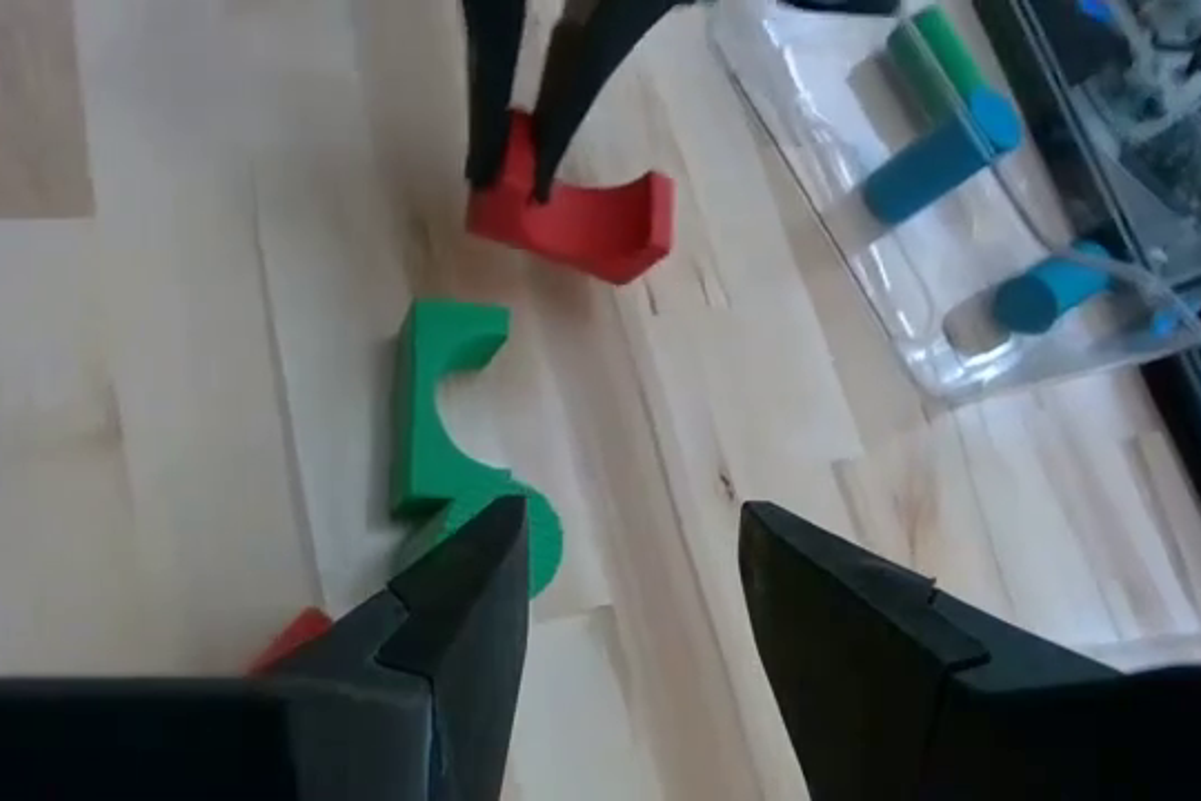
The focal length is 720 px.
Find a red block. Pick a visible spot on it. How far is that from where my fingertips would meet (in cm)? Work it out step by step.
Where the fingertips would meet: pixel (648, 525), depth ≈ 10.9 cm
Red block: pixel (599, 230), depth ≈ 23.4 cm
Ahead = object depth - fingertip depth = 23.4 - 10.9 = 12.5 cm
Right of the fingertips ≈ -0.4 cm
Down from the fingertips ≈ -7.4 cm
Distance = sqrt(ahead^2 + right^2 + down^2) = sqrt(12.5^2 + (-0.4)^2 + (-7.4)^2) = 14.5 cm
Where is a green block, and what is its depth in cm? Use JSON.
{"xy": [457, 332], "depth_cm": 21.2}
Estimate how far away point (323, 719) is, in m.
0.04
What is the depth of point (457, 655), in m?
0.07
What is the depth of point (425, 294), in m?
0.24
